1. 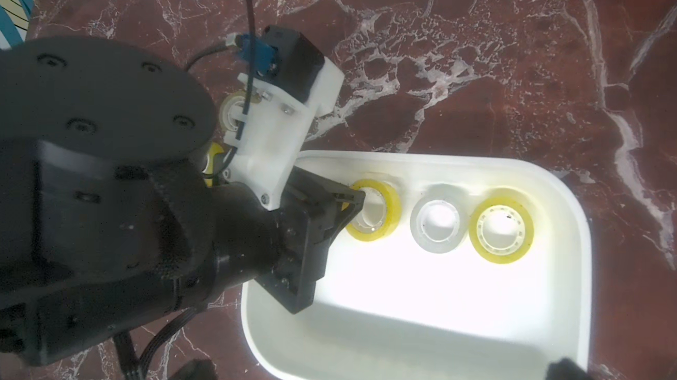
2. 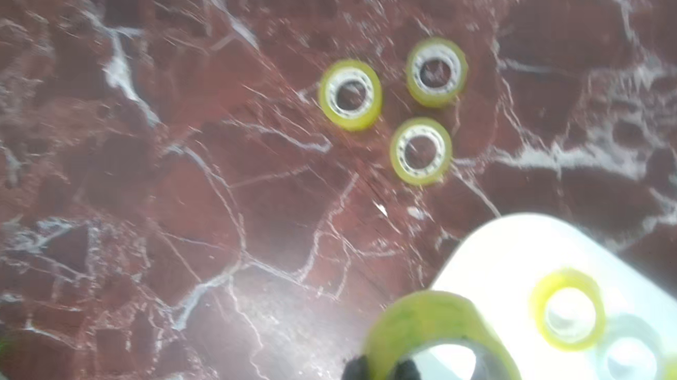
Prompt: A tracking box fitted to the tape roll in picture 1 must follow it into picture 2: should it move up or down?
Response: up

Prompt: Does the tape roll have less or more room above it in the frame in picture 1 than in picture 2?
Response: more

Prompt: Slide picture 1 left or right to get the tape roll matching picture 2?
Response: left

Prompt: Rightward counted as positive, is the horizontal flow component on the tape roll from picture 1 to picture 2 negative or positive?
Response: negative

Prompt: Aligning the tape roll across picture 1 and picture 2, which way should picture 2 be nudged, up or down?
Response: down

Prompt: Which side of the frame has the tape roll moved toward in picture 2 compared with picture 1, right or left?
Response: left

